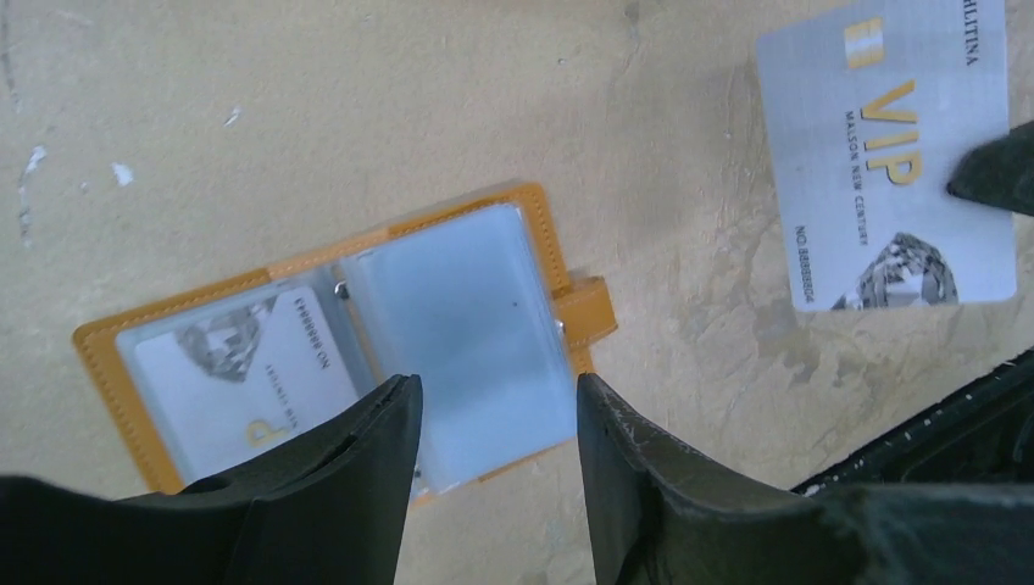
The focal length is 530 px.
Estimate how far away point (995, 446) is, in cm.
28.8
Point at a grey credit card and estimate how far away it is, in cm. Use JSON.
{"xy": [884, 82], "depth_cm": 13.7}
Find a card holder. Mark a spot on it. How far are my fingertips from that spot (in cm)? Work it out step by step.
Where the fingertips would meet: pixel (497, 386), depth ≈ 14.8 cm
Card holder: pixel (443, 299), depth ≈ 18.4 cm
Ahead = object depth - fingertip depth = 18.4 - 14.8 = 3.6 cm
Right of the fingertips ≈ -2.1 cm
Down from the fingertips ≈ -2.4 cm
Straight-line distance = √(ahead² + right² + down²) = √(3.6² + (-2.1)² + (-2.4)²) = 4.8 cm
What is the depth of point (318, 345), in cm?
17.2
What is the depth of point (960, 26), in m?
0.126
